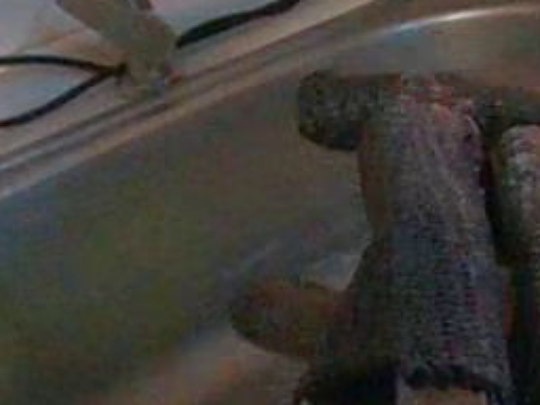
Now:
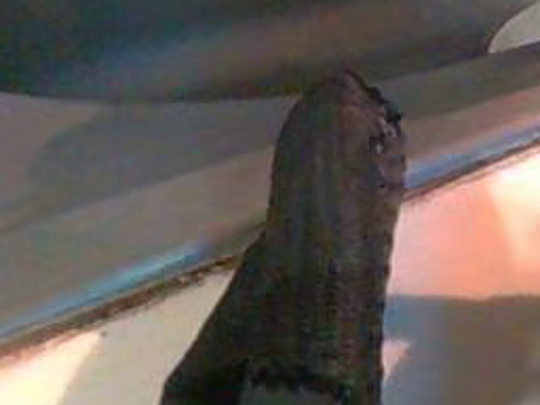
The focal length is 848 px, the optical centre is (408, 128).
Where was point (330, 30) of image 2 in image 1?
hidden
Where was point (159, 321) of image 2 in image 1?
out of view
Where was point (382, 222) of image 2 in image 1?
on the gripper
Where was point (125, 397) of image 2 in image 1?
out of view
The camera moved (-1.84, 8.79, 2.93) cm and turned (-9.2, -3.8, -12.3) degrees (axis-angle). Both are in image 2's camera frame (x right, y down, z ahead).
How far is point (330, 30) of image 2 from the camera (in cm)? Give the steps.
Match in image 1: hidden, so can't triangulate
Depth: about 55.7 cm
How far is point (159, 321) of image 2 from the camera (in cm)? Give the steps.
Match in image 1: out of view, so can't triangulate
Depth: about 10.8 cm
